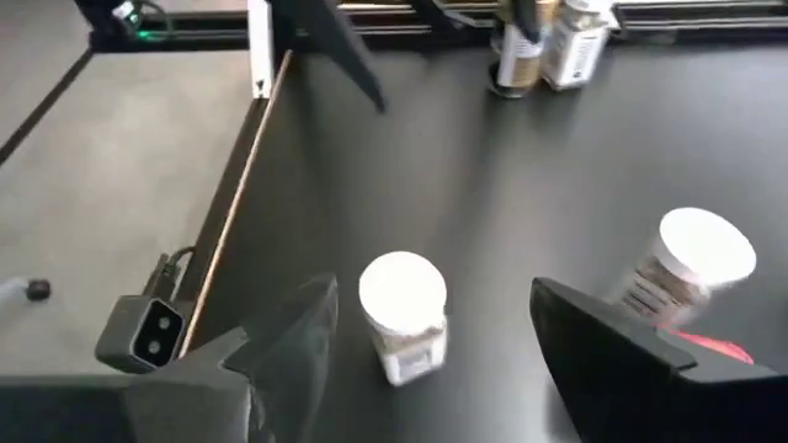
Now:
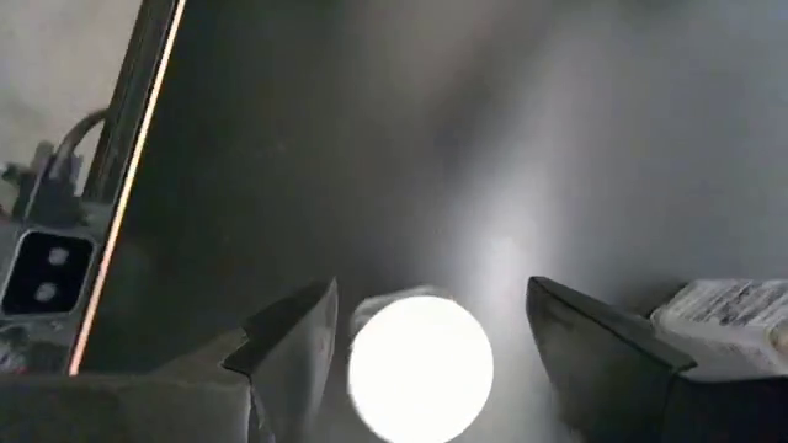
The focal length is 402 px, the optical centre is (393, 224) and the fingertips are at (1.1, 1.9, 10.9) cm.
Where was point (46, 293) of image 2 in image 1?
[154, 348]
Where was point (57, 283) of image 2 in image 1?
[160, 342]
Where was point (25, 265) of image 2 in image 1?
[147, 325]
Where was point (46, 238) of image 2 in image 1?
[160, 308]
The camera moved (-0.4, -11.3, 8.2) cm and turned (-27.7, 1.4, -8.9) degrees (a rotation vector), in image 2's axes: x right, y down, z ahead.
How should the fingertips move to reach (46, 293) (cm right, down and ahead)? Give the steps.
Match in image 1: (154, 348)
Lens distortion: small
Corrected for the turn = (154, 348) rotated by (27.7, -1.4, 8.9) degrees = (141, 110)
Parallax in y = 110 − 293 = -183 px
Pixels from centre = 110 − 224 = -114 px
Depth = (focal length × move down − pixels from centre × move ahead) ÷ parallax = (402 × (-11.3) − (-114) × 8.2) ÷ (-183) = (-4542.6 − (-934.8)) ÷ (-183) = -3607.8 ÷ (-183) = 19.7 cm
Right of the camera ≈ -17.3 cm
Down from the camera ≈ 3.4 cm
Offset = (right, down, depth) − fingertips = (-17.3, 3.4, 19.7) − (1.1, 1.9, 10.9) = (-18.4, 1.5, 8.8) cm
If I closed now, would that point be between the fingertips? no
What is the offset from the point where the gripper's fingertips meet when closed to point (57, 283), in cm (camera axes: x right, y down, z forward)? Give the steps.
Match in image 1: (160, 342)
Lens distortion: small
Corrected for the turn = (160, 342) rotated by (27.7, -1.4, 8.9) degrees = (146, 105)
Parallax in y = 105 − 283 = -178 px
Pixels from centre = 105 − 224 = -119 px
Depth = (focal length × move down − pixels from centre × move ahead) ÷ parallax = (402 × (-11.3) − (-119) × 8.2) ÷ (-178) = (-4542.6 − (-975.8)) ÷ (-178) = -3566.8 ÷ (-178) = 20.0 cm
Right of the camera ≈ -17.0 cm
Down from the camera ≈ 3.0 cm
Offset = (right, down, depth) − fingertips = (-17.0, 3.0, 20.0) − (1.1, 1.9, 10.9) = (-18.1, 1.1, 9.1) cm
If I closed now, would that point be between the fingertips? no
